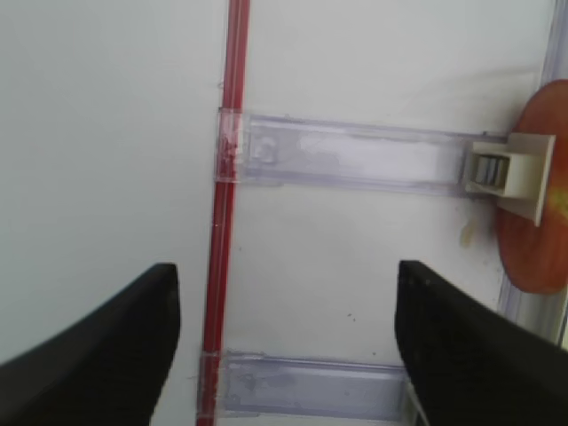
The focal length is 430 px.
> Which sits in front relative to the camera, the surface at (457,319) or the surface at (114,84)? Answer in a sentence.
In the depth comparison of the surface at (457,319) and the surface at (114,84), the closer one is the surface at (457,319).
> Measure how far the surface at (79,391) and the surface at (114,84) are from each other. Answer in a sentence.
The surface at (79,391) and the surface at (114,84) sit about 19.6 cm from each other.
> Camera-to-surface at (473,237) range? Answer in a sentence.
The range from the camera to the surface at (473,237) is 24.6 cm.
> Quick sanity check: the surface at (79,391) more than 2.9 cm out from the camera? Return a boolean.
true
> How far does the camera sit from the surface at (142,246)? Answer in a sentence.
The distance from the camera to the surface at (142,246) is 24.4 cm.
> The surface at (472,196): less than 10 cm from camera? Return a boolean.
false
